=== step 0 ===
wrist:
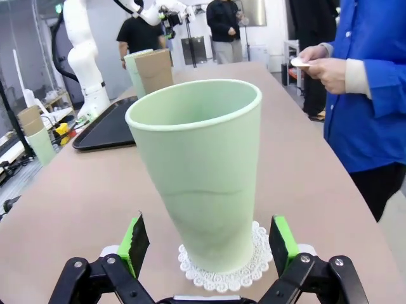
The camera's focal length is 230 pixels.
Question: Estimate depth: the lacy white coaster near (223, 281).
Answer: 0.194 m

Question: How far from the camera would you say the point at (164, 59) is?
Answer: 0.488 m

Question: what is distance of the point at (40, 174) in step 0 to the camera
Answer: 0.425 m

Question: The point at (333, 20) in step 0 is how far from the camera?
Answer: 1.630 m

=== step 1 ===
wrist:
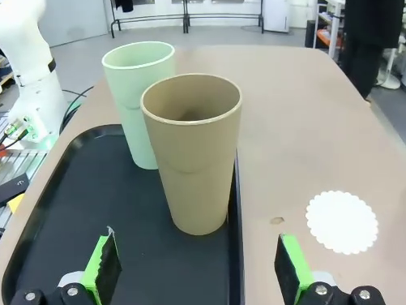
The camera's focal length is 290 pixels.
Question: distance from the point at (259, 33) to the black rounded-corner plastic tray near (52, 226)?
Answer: 3.720 m

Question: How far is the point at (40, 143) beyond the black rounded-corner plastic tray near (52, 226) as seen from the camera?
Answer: 0.357 m

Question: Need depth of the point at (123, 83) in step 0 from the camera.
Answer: 4.174 m

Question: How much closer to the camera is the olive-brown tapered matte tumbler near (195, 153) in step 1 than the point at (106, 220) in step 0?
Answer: 0.058 m

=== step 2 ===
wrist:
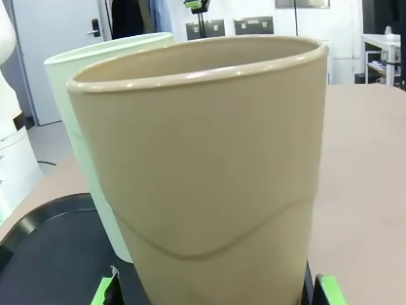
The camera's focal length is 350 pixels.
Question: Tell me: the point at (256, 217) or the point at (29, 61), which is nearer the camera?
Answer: the point at (256, 217)

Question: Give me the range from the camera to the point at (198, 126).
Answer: 0.081 m

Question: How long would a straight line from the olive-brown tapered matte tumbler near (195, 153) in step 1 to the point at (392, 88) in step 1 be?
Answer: 2.906 m

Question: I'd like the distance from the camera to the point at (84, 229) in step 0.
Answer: 0.274 m

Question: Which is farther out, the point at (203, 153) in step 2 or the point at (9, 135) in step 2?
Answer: the point at (9, 135) in step 2

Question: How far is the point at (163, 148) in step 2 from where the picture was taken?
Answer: 0.084 m

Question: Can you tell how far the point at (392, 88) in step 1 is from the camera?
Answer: 2.394 m

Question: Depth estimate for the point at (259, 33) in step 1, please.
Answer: 3.544 m

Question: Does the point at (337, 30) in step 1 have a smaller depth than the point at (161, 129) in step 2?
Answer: nope

